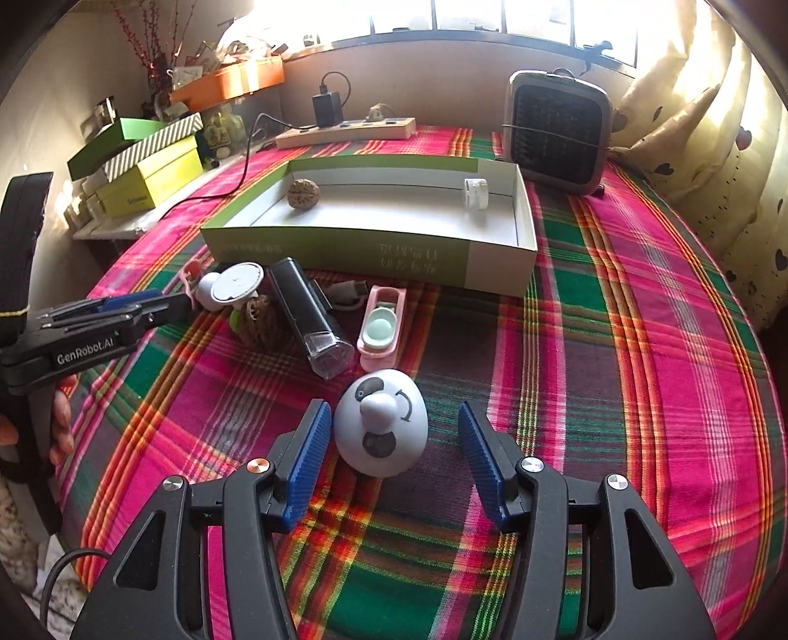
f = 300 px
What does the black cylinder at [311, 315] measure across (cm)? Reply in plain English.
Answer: A gripper closing on the black cylinder at [311, 315] needs an opening of about 2.1 centimeters.
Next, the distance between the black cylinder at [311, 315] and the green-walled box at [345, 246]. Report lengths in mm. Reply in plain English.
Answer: Going straight from the black cylinder at [311, 315] to the green-walled box at [345, 246] covers 61 millimeters.
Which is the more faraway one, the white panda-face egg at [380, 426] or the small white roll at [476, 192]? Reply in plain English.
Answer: Ranking the white panda-face egg at [380, 426] and the small white roll at [476, 192] by depth, the farther comes out as the small white roll.
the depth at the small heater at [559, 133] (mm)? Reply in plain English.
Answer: Relative to the camera, the small heater at [559, 133] sits at a depth of 222 millimeters.
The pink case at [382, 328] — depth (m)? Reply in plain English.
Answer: Seen from the camera, the pink case at [382, 328] lies at a depth of 0.135 meters.
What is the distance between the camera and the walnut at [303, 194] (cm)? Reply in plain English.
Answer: In camera coordinates, the walnut at [303, 194] has a depth of 24.7 centimeters.
